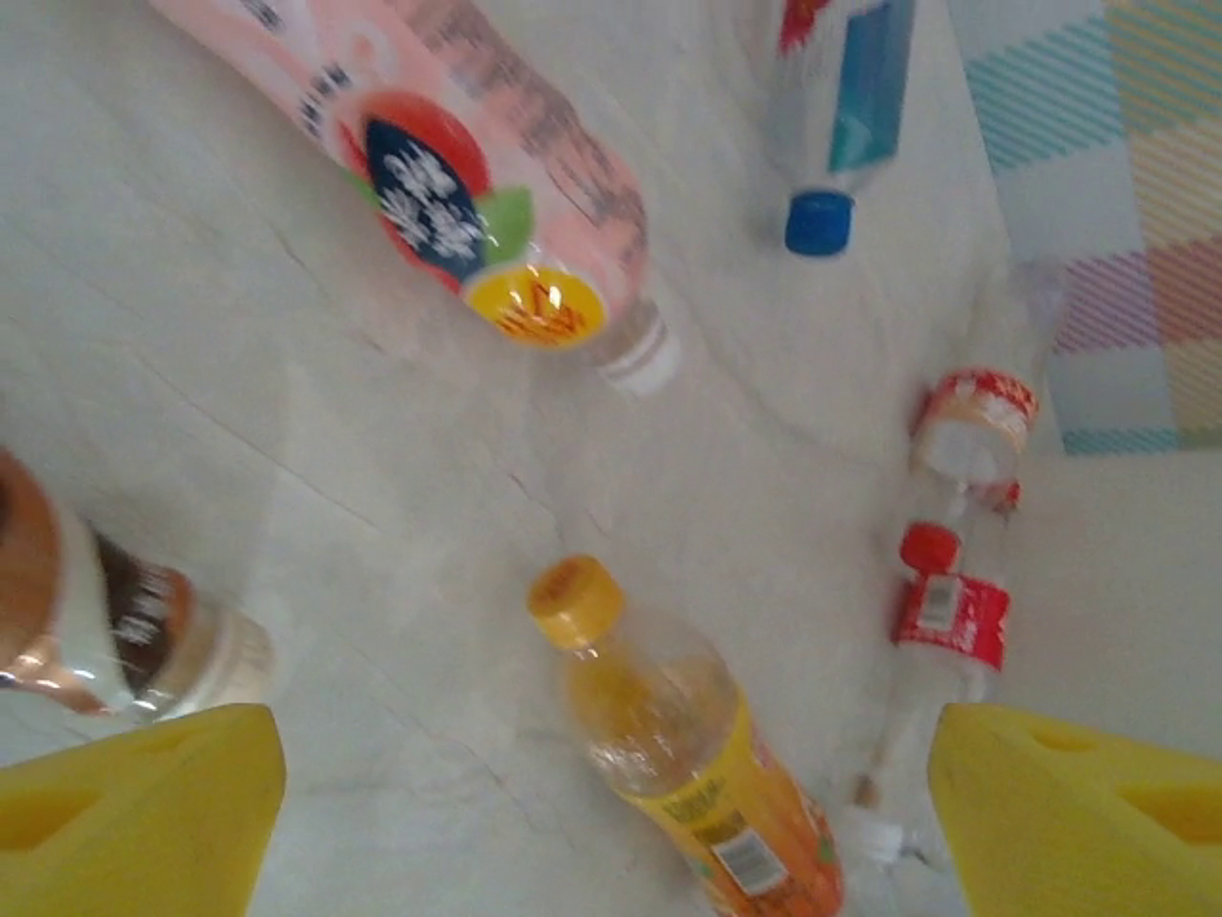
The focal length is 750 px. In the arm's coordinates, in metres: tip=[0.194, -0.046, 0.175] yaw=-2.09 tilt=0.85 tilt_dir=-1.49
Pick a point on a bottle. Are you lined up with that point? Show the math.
Bottle: pixel (659, 715)
Where the gripper would land if it went straight down: (206, 579)
Error right in the image ≈ 0.134 m
Error up in the image ≈ -0.059 m
Image right, in the arm's axes = (cos(yaw), sin(yaw)) = (cos(-2.09), sin(-2.09)) = (-0.496, -0.868)
Image up, in the arm's axes = (-sin(yaw), cos(yaw)) = (0.868, -0.496)
Move = error right × image right + error up × image up = 0.134 × (-0.496, -0.868) + (-0.059) × (0.868, -0.496) = (-0.118, -0.087) m
New position = tip + move = (0.194, -0.046) + (-0.118, -0.087) = (0.076, -0.133) m
Distance to move = √((-0.118)² + (-0.087)²) = 0.147 m
Lined up (within 0.02 m)? 0.147 ≥ 0.02, so no
